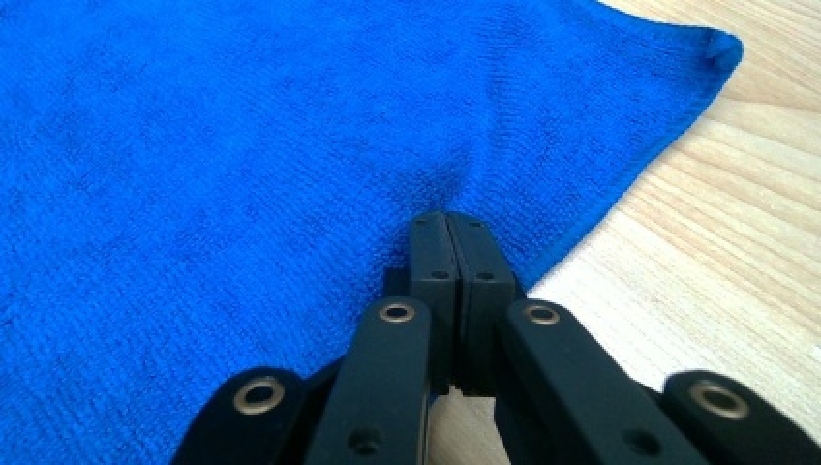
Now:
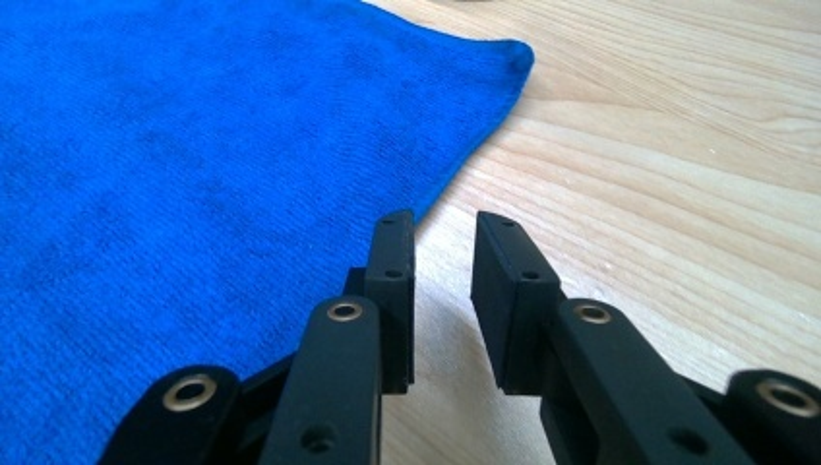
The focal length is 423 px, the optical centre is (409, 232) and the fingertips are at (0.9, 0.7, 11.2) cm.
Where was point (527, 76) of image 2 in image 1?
[727, 77]
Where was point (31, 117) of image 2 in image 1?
[159, 58]
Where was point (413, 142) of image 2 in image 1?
[578, 141]
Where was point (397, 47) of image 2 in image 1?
[561, 17]
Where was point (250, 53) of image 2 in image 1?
[390, 6]
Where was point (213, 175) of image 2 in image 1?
[358, 132]
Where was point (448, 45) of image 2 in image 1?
[617, 23]
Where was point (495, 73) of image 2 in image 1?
[677, 66]
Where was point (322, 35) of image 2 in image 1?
out of view
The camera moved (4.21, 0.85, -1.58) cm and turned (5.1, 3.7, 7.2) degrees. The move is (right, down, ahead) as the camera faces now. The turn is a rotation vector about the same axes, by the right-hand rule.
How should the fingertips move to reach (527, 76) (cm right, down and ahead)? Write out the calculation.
Same point in image 1: (727, 77)
Lens distortion: small
Without the rotation = (727, 77) rotated by (-5.1, -3.7, -7.2) degrees = (660, 90)
Shift in x = 660 − 527 = 133 px
Pixels from centre = 660 − 409 = 251 px
Depth = (focal length × move right − pixels from centre × move ahead) / shift = (423 × 4.21 − 251 × (-1.58)) / 133 = (1780.83 − (-396.58)) / 133 = 2177.41 / 133 = 16.4 cm
Right of the camera = (x − centre x) × depth / focal length = (527 − 409) × 16.4 / 423 = 4.6 cm
Down from the camera = (y − centre y) × depth / focal length = (76 − 232) × 16.4 / 423 = -6.0 cm
From the fingertips = (right, down, depth) − fingertips = (4.6, -6.0, 16.4) − (0.9, 0.7, 11.2) = (3.7, -6.7, 5.2) cm
If I closed now, would that point be between the fingertips? no
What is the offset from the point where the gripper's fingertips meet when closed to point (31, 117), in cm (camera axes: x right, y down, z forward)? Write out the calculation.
Same point in image 1: (159, 58)
Lens distortion: small
Without the rotation = (159, 58) rotated by (-5.1, -3.7, -7.2) degrees = (111, 129)
Shift in x = 111 − 31 = 80 px
Pixels from centre = 111 − 409 = -298 px
Depth = (focal length × move right − pixels from centre × move ahead) / shift = (423 × 4.21 − (-298) × (-1.58)) / 80 = (1780.83 − 470.84) / 80 = 1309.99 / 80 = 16.4 cm
Right of the camera ≈ -14.8 cm
Down from the camera ≈ -4.5 cm
From the fingertips = (right, down, depth) − fingertips = (-14.8, -4.5, 16.4) − (0.9, 0.7, 11.2) = (-15.7, -5.2, 5.2) cm
If I closed now, would that point be between the fingertips? no
